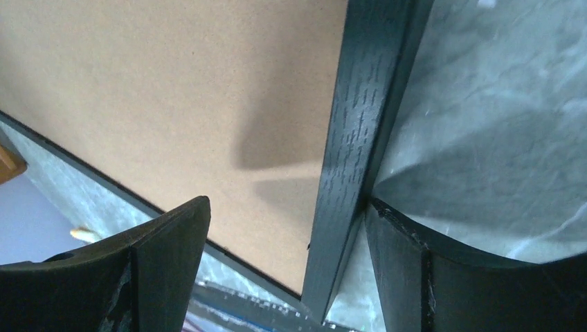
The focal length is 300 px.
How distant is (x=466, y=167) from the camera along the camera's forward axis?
115 mm

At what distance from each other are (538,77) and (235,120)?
13.2cm

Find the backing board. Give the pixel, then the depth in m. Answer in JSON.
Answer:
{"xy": [172, 83], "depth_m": 0.177}

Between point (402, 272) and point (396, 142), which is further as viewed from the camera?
point (396, 142)

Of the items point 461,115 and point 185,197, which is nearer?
point 461,115

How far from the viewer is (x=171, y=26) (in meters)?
0.151

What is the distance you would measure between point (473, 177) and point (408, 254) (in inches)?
1.92

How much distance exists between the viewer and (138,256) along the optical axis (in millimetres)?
83

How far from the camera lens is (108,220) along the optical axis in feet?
1.569

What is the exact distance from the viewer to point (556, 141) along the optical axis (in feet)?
0.310

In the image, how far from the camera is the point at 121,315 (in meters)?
0.075

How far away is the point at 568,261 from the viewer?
0.040 metres

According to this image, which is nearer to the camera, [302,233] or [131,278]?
[131,278]

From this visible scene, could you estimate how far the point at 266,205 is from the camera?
202mm

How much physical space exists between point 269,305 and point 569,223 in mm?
277

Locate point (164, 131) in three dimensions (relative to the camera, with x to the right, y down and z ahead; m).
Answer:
(-0.097, -0.024, 0.216)

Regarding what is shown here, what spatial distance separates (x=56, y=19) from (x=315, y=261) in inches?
9.46

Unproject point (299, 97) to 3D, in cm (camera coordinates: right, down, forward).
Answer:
(0.0, -3.0, 13.5)
